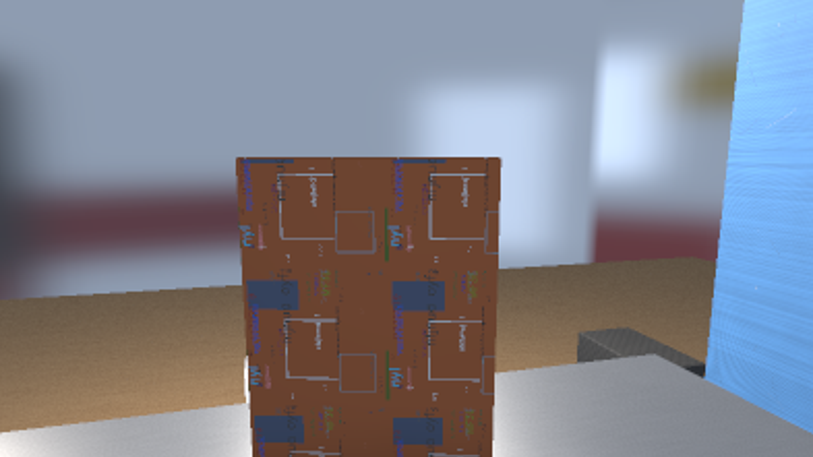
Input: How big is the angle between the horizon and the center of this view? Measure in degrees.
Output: Around 8 degrees.
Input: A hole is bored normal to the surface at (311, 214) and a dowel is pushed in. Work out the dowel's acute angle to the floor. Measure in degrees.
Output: Around 0 degrees.
